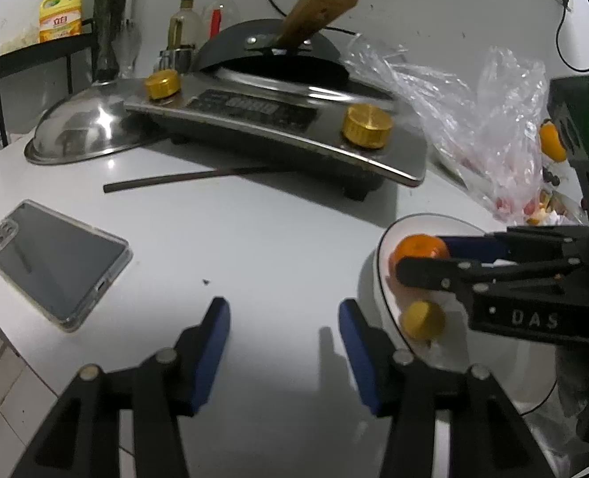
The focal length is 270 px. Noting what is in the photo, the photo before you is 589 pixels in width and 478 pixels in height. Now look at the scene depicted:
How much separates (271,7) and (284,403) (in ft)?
2.449

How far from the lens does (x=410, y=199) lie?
299 mm

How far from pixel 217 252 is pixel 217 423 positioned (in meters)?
0.114

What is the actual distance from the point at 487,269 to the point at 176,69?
623 mm

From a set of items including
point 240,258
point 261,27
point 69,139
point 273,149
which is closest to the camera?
point 240,258

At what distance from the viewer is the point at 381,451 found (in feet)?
0.323

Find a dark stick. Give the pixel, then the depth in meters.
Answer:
[186, 178], 0.247 meters

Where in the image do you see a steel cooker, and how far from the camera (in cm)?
[284,129], 21.1 cm

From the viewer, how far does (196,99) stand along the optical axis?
0.237 meters

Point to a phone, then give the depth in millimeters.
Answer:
[56,262], 133 millimeters

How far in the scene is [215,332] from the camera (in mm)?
97

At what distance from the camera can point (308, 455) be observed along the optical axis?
0.313ft

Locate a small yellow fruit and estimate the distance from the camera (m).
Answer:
(422, 319), 0.135 m

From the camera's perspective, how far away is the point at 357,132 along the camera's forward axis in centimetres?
18.9

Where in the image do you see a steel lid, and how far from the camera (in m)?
(80, 129), 0.279 m

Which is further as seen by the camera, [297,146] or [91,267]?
[297,146]

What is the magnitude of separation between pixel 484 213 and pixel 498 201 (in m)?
0.036

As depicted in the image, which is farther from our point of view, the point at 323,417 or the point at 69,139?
the point at 69,139

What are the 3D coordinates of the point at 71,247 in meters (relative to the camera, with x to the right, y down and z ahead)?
(-0.159, 0.006, 0.146)

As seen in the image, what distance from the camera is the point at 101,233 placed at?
0.535 feet

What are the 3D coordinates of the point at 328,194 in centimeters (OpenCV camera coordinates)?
(3.4, -4.5, 27.0)

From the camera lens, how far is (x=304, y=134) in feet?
0.683
